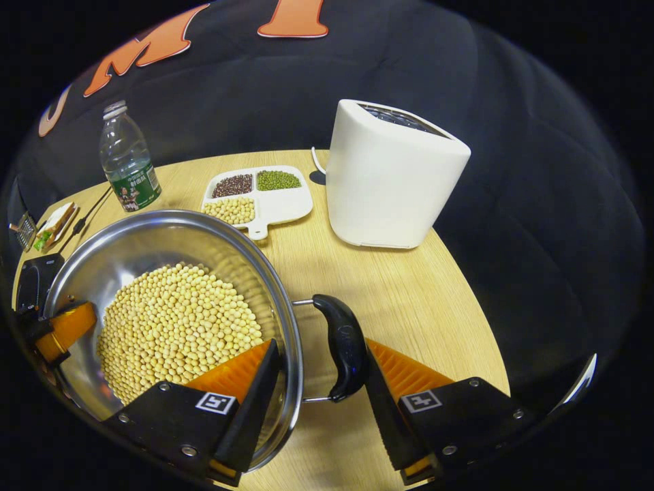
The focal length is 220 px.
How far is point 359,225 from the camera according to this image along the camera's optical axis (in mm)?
229

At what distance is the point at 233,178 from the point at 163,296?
24.8cm

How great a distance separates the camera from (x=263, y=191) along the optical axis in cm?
30.5

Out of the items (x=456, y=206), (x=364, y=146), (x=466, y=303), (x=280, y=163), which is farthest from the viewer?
(x=456, y=206)

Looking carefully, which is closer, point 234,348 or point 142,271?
point 234,348

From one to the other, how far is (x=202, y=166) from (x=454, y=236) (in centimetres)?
77.1

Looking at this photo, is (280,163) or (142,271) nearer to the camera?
(142,271)

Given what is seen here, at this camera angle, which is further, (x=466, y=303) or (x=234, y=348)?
(x=466, y=303)

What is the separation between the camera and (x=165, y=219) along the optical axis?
0.507 ft

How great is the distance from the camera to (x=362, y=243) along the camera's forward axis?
245mm

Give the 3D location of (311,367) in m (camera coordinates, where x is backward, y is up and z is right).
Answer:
(-0.153, -0.114, -0.011)

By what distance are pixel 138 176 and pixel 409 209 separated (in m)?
0.299

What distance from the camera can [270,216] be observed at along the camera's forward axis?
0.263 metres

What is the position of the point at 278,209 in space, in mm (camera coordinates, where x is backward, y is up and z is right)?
(-276, 53, -63)

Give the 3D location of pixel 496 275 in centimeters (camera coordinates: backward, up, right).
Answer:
(-51.8, -9.8, 52.3)

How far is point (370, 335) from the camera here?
180mm

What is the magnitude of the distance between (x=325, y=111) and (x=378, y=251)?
457mm

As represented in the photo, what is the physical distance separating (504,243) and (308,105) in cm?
68.3

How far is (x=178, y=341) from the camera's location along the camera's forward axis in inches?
5.40

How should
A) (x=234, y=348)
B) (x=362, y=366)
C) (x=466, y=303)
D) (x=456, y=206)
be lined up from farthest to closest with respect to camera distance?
(x=456, y=206)
(x=466, y=303)
(x=234, y=348)
(x=362, y=366)

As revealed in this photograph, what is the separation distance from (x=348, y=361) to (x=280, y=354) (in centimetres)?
4.3

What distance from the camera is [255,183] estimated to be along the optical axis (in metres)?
0.313

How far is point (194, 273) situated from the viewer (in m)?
0.186
